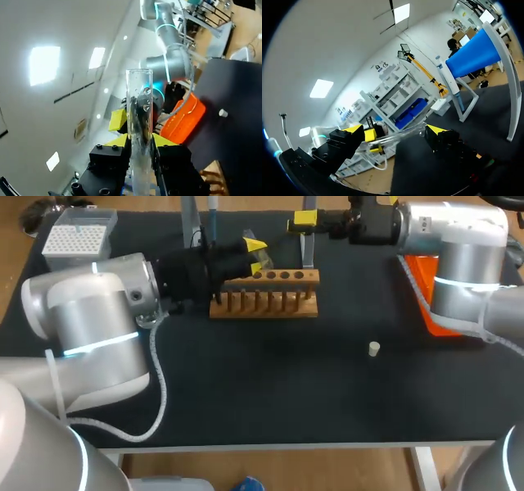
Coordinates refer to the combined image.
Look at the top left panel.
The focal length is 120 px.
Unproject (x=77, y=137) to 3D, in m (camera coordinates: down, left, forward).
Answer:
(1.533, 2.072, 4.046)

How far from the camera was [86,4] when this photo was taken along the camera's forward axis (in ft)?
5.183

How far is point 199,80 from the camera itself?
0.620 meters

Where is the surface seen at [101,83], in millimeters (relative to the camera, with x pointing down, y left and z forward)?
(-509, 1072, 4141)

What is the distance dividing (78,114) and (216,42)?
4216 mm

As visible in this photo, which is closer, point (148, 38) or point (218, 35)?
point (218, 35)

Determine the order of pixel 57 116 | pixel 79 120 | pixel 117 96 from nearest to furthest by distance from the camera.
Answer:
pixel 57 116 → pixel 79 120 → pixel 117 96

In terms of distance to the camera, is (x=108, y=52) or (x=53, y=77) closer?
(x=53, y=77)

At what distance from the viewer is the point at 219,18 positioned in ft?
5.885

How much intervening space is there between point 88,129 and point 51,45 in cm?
411.8

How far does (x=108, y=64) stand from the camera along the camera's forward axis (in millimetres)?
3902

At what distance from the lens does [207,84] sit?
0.492 m

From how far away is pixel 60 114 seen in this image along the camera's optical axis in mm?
2570

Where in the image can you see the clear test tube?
(139,117)

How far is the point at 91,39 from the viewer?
2.443 meters

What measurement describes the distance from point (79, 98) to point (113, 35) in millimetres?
2233

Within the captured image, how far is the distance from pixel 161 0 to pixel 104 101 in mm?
5678

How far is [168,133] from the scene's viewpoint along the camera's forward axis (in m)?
0.633
